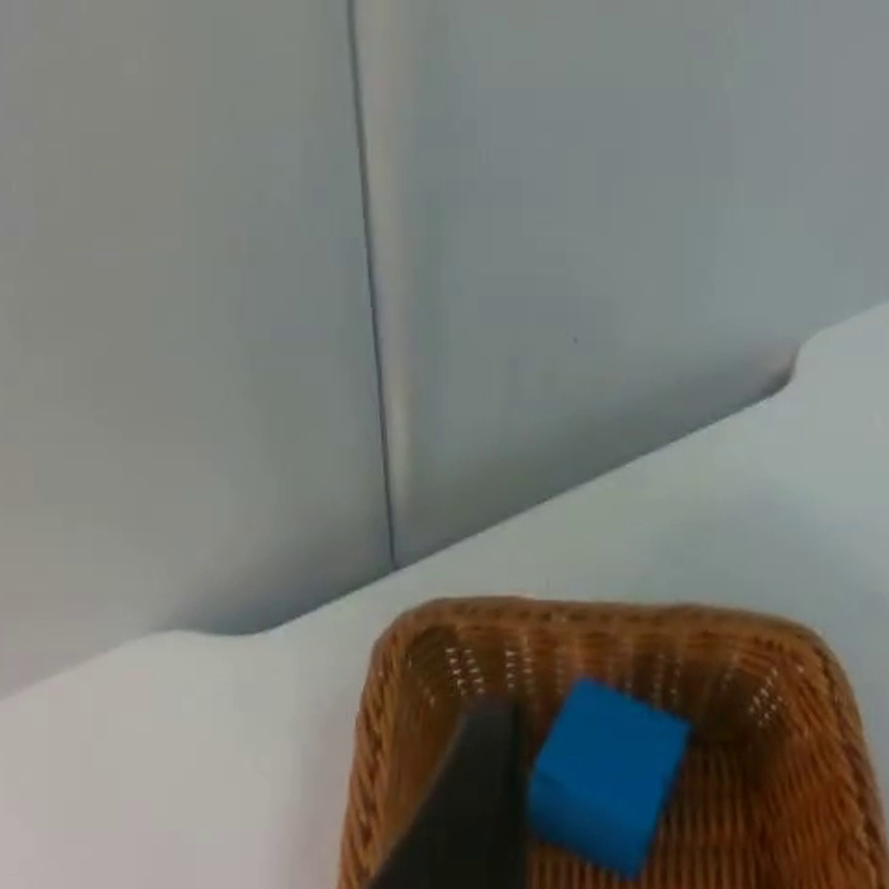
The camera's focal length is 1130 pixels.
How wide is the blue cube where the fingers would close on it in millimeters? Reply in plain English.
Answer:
In reality, the blue cube is 50 millimeters wide.
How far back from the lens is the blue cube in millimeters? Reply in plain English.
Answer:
The blue cube is at a depth of 433 millimeters.
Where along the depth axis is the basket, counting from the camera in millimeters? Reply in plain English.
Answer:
In camera coordinates, the basket has a depth of 480 millimeters.
